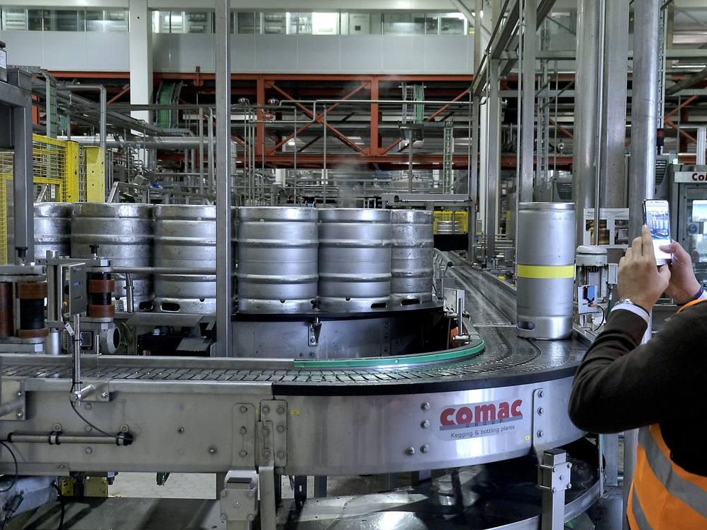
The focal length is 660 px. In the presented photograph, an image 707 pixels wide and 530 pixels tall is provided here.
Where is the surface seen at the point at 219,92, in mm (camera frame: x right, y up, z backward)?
(-520, 673, -2606)

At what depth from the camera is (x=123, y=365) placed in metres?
2.35

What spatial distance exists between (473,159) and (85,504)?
351 inches

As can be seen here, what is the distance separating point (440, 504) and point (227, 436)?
37.9 inches

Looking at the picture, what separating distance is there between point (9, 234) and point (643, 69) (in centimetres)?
398

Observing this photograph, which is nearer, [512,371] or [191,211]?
[512,371]

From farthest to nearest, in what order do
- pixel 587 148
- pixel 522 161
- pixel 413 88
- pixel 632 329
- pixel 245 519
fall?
pixel 413 88 → pixel 522 161 → pixel 587 148 → pixel 245 519 → pixel 632 329

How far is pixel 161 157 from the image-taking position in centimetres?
1632

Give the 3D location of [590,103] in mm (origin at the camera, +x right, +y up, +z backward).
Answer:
(1618, 1107, -4467)

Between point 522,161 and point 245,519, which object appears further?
point 522,161

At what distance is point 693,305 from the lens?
3.62ft

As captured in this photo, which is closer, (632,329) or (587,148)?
(632,329)

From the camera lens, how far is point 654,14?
2.49m

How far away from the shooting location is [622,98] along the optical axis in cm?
291

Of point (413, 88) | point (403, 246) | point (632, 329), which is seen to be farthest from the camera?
point (413, 88)

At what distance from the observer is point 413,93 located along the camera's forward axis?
1517 cm

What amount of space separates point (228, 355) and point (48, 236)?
1.25m

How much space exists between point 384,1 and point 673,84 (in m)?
7.15

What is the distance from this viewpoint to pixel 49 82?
626 cm

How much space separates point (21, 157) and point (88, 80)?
49.2ft

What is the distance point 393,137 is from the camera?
57.4 feet

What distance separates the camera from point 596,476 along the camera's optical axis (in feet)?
9.07

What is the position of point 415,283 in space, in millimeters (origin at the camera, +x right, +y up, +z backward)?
(338, -99, -3602)
